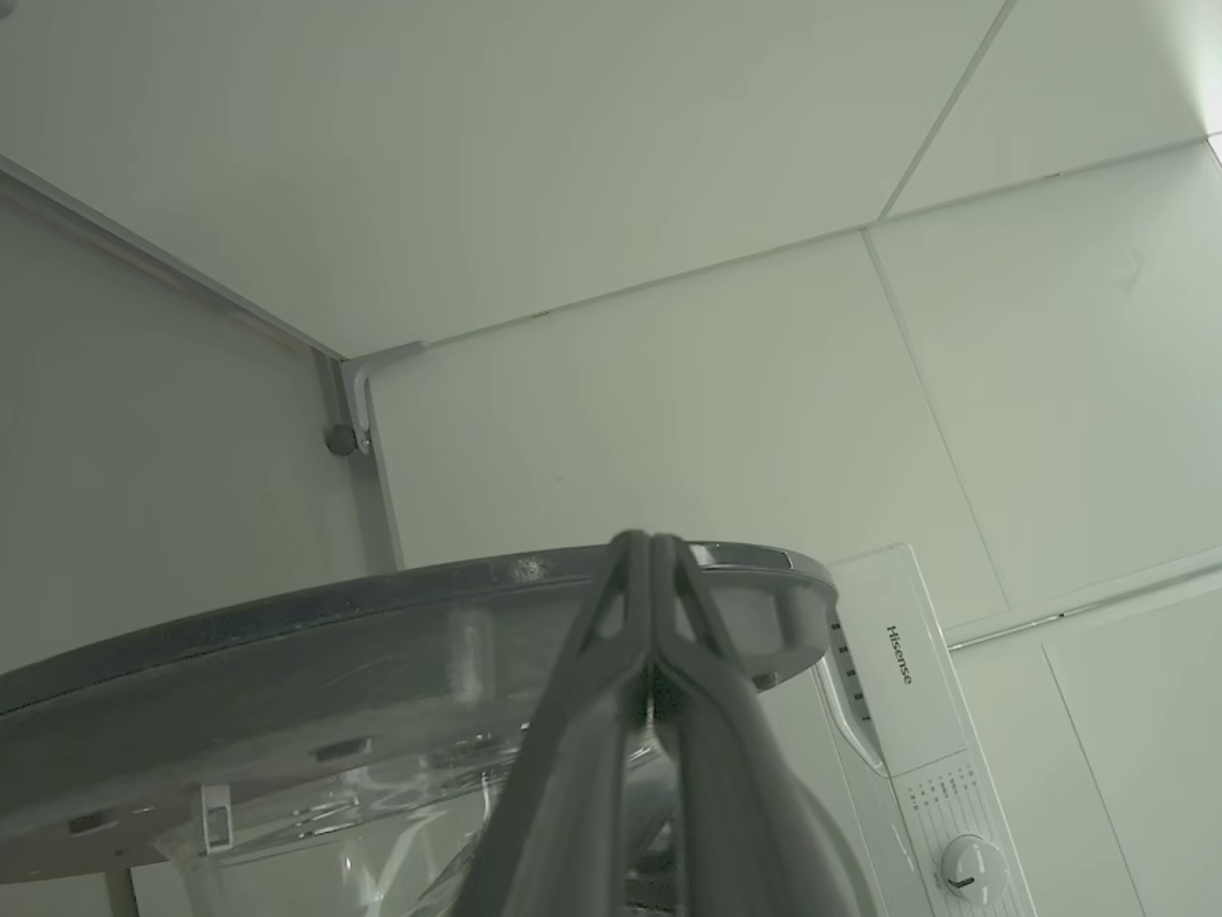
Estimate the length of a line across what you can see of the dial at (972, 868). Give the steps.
Real size ≈ 5.7 cm
Endpoints: (939, 868), (1006, 868)
Size in the image = 1006 - 939 = 67 px
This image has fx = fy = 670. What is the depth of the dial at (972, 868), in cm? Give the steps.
Distance = focal length × real size / size in the image = 670 × 5.7 / 67 = 57.0 cm
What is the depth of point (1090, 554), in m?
1.116
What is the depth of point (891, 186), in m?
1.148
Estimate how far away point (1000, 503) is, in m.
1.141
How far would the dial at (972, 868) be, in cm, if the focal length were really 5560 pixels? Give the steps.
Distance = focal length × real size / size in the image = 5560 × 5.7 / 67 = 473.0 cm
